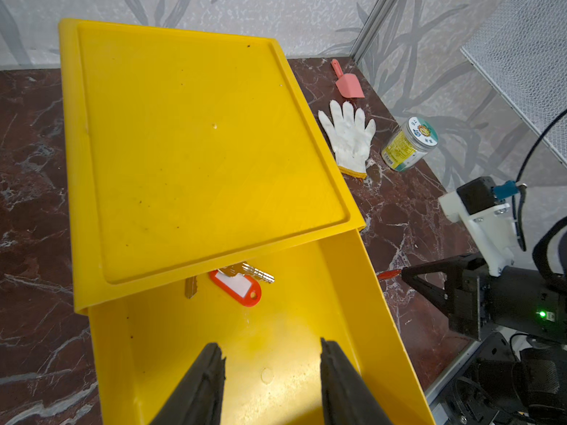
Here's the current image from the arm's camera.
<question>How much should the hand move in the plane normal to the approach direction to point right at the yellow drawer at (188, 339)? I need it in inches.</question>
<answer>2.4 inches to the left / 2.9 inches down</answer>
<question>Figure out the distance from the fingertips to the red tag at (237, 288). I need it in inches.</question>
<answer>4.5 inches</answer>
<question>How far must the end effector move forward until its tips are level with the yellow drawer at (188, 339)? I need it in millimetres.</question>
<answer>63 millimetres</answer>
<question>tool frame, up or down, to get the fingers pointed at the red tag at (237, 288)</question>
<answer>down</answer>
